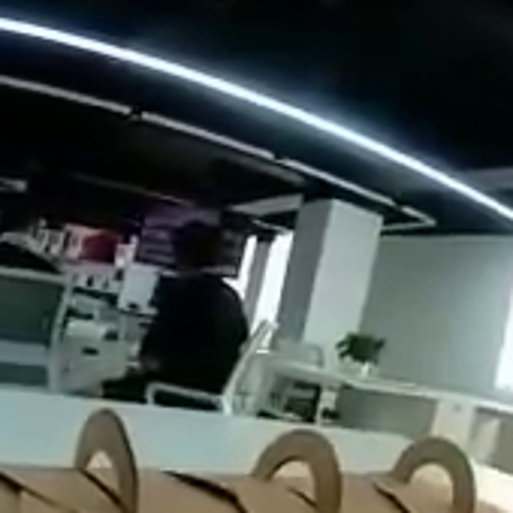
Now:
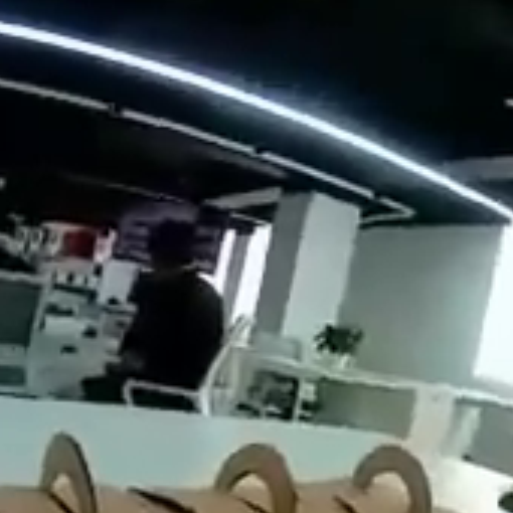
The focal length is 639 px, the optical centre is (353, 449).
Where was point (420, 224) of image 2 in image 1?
[441, 234]
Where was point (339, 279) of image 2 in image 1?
[360, 287]
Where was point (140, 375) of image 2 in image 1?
[162, 378]
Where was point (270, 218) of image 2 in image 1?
[290, 225]
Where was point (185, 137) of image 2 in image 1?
[206, 142]
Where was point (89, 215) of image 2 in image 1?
[109, 219]
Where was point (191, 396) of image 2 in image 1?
[214, 400]
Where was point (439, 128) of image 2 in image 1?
[460, 136]
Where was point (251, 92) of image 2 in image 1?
[273, 97]
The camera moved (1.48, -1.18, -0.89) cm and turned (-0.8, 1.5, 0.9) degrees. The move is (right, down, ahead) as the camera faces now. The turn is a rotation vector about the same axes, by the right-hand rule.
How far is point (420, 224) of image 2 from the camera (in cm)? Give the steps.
Match in image 1: (441, 234)
Lens distortion: too large to triangulate
Depth by eye ≈ 565.0 cm
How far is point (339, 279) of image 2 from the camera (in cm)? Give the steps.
Match in image 1: (360, 287)
Lens distortion: too large to triangulate
Depth by eye ≈ 591.3 cm
